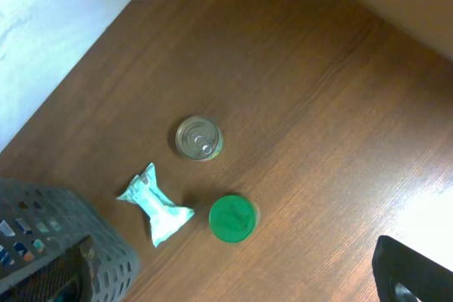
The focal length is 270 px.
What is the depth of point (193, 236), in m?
0.47
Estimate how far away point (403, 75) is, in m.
0.45
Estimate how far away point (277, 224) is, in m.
0.45
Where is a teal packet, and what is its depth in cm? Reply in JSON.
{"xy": [169, 215], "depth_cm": 44.1}
